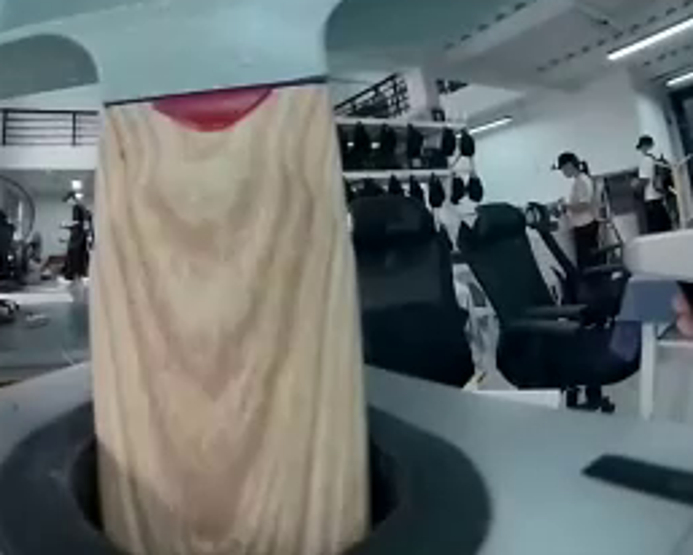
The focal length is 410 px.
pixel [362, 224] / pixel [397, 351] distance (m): 0.4
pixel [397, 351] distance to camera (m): 1.4
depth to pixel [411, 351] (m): 1.4
